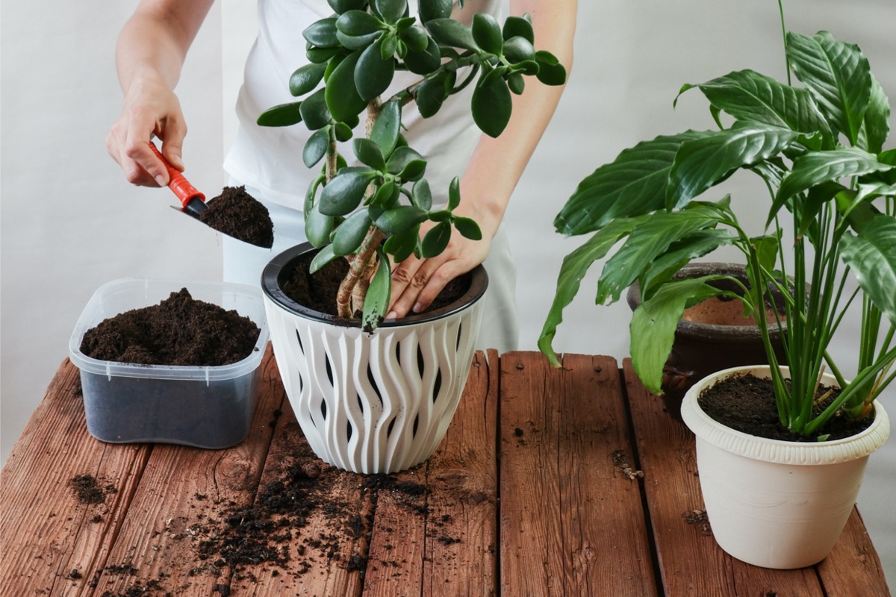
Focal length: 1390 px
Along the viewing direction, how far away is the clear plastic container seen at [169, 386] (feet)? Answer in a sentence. The distance from the camera to the clear plastic container seen at [169, 386] is 4.2 feet.
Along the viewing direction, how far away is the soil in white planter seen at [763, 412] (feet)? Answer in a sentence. The distance from the camera to the soil in white planter seen at [763, 412] is 4.0 feet.
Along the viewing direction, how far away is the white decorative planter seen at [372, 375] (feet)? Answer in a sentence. The distance from the camera to the white decorative planter seen at [372, 375] is 4.0 feet.
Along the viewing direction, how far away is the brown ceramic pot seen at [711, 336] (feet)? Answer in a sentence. The distance from the camera to the brown ceramic pot seen at [711, 336] is 4.4 feet.
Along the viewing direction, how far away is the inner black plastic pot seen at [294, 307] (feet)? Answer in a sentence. The distance from the camera to the inner black plastic pot seen at [294, 307] is 4.0 feet.
